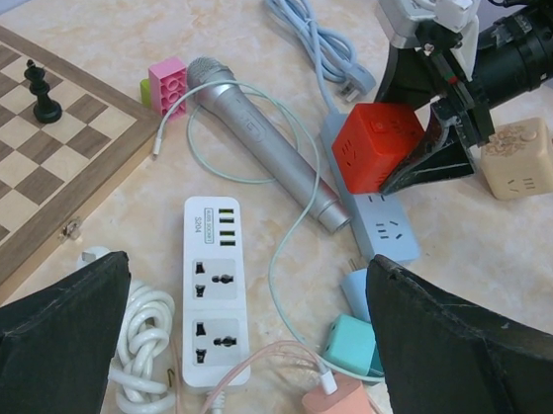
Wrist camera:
camera range to point [224, 260]:
34.5 centimetres
camera range to point [62, 135]:
38.7 centimetres
point [504, 100] camera distance:
33.7 centimetres
closest between point [307, 338] and point [307, 147]:
Point [307, 338]
point [481, 46] z-depth:
32.2 centimetres
camera depth of point [79, 172]:
37.1 centimetres
3D dist point [79, 172] to point [504, 100]:
35.4 centimetres
